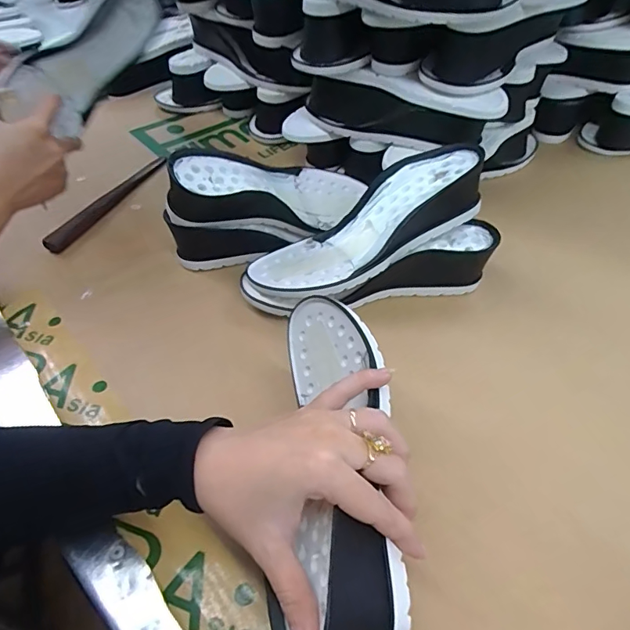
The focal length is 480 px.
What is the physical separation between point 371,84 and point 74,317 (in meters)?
0.420

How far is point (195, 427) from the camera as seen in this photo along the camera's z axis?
293 mm

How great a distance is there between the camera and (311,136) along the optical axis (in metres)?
0.613

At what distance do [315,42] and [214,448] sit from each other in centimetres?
48.7

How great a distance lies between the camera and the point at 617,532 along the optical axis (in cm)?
32.2

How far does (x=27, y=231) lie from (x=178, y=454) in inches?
14.52

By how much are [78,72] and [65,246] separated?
20.6 cm

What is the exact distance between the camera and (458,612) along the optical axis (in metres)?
0.287

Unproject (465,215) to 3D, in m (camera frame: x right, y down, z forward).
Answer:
(0.145, -0.096, 0.470)

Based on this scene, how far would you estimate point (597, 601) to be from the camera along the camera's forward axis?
0.961 feet

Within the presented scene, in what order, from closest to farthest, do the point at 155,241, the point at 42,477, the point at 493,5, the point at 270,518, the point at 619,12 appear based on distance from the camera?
the point at 270,518 < the point at 42,477 < the point at 493,5 < the point at 155,241 < the point at 619,12

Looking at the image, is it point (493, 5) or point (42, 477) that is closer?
point (42, 477)

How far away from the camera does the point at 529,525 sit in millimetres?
328

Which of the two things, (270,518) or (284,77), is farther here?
(284,77)

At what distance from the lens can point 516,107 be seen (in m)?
0.581

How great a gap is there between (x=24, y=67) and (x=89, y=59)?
0.077 metres

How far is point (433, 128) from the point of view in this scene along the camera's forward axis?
22.17 inches

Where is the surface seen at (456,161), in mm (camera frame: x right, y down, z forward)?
(136, -148, 467)

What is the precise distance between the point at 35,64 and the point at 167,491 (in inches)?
18.92

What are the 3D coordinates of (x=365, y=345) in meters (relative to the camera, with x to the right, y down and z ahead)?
(0.035, 0.021, 0.337)

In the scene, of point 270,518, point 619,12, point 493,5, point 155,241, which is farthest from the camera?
point 619,12

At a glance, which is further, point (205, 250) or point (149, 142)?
point (149, 142)

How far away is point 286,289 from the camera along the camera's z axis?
446 mm
